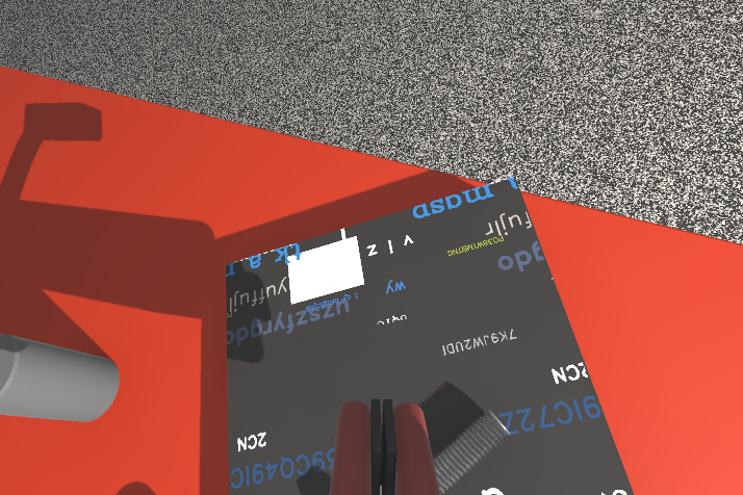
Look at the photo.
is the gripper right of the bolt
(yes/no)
no

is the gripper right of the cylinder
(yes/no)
yes

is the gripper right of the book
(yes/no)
no

